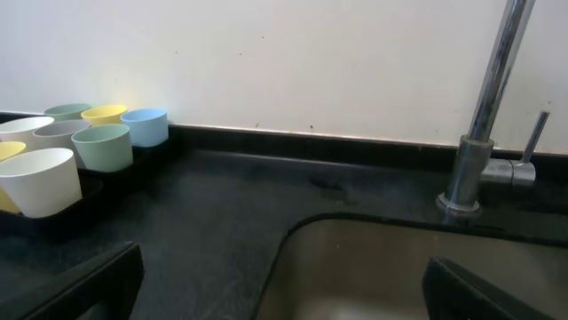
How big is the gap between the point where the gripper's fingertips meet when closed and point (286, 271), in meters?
0.238

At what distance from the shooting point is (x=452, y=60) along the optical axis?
417 mm

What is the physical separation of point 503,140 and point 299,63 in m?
0.342

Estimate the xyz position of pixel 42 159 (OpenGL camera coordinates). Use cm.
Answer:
(-30.2, 0.4, -36.2)

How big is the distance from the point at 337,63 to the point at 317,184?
191 mm

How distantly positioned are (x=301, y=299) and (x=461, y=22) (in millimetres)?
420

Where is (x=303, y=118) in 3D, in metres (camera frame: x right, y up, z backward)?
(0.037, 0.076, -0.502)

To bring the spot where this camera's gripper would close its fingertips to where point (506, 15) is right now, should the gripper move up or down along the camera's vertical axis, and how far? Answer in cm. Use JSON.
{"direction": "up", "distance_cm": 18.6}

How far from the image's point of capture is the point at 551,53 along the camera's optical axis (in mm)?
392

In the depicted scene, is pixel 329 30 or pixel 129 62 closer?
pixel 329 30

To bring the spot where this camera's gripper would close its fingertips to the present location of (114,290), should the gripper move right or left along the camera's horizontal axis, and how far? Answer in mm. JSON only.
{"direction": "left", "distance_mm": 46}

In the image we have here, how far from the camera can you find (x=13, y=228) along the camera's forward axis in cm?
34.6

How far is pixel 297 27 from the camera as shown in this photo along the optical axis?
44.3 cm

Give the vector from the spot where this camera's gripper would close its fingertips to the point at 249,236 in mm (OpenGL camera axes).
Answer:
(-39, -55, -242)

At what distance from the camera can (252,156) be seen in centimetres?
53.2

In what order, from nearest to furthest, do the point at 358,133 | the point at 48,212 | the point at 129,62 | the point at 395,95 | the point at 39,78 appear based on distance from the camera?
the point at 48,212
the point at 395,95
the point at 358,133
the point at 129,62
the point at 39,78

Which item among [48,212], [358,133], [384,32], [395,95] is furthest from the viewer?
[358,133]

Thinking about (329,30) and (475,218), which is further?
(329,30)

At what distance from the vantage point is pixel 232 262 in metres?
0.306

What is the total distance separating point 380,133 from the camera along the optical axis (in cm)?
48.3

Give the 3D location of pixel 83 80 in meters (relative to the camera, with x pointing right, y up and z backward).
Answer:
(-0.396, 0.164, -0.574)

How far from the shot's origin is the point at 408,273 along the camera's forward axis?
35.0 cm

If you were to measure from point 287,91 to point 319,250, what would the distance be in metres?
0.267

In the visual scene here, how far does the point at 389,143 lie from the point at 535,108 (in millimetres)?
209

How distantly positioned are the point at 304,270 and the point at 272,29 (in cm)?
35.5

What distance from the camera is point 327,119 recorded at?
0.493 metres
